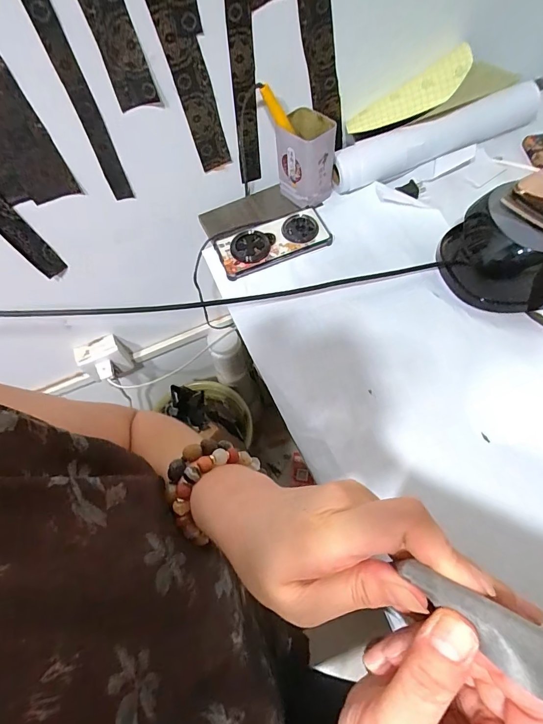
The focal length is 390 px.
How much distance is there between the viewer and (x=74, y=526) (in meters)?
0.22

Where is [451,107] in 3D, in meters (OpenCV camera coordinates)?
(0.266, -0.376, 0.576)

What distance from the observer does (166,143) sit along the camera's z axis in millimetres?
553

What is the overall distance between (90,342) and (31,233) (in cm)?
27.8

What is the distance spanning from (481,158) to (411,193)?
4.87 inches

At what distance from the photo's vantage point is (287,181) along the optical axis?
604 millimetres

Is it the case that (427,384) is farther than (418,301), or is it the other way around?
(418,301)

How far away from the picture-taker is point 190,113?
530 mm

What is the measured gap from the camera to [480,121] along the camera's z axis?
622 millimetres

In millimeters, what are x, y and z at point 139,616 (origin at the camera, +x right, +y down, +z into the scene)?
(-72, 140, 215)

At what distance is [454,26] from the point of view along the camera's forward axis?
1.977ft

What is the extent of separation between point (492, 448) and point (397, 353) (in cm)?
15.0

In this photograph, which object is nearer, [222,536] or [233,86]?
[222,536]

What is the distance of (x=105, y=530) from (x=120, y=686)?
0.251 feet

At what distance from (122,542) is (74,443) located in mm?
68

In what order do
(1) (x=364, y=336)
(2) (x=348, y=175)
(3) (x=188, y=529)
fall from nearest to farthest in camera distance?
(3) (x=188, y=529)
(1) (x=364, y=336)
(2) (x=348, y=175)

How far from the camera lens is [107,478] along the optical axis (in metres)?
0.25

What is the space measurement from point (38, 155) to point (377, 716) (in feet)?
2.09

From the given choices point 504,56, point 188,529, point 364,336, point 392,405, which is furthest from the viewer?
point 504,56

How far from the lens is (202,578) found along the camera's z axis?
26.6cm

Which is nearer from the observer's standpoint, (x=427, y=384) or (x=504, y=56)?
(x=427, y=384)

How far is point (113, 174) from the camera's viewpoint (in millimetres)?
559

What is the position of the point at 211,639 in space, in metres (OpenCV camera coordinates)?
(-0.039, 0.179, 0.252)
